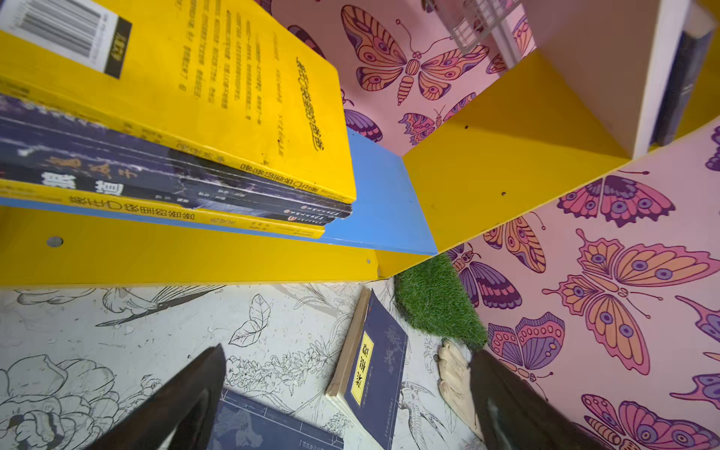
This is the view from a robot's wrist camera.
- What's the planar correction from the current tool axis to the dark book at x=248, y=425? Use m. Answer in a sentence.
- To center the dark book at x=248, y=425 on the tool axis, the gripper moves 0.103 m left and 0.208 m down.
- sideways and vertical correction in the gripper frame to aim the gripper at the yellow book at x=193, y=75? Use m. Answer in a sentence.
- The sideways and vertical offset from the gripper's axis to the yellow book at x=193, y=75 is 0.085 m left and 0.092 m up.
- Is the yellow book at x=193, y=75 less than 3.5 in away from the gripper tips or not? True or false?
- false
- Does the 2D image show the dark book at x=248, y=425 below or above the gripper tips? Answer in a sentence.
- The dark book at x=248, y=425 appears below the gripper tips in the 2D image.
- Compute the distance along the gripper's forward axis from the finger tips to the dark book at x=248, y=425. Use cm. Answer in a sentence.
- Counting only the direction the gripper points, the dark book at x=248, y=425 is ahead of the jaw tips by 8.1 cm.
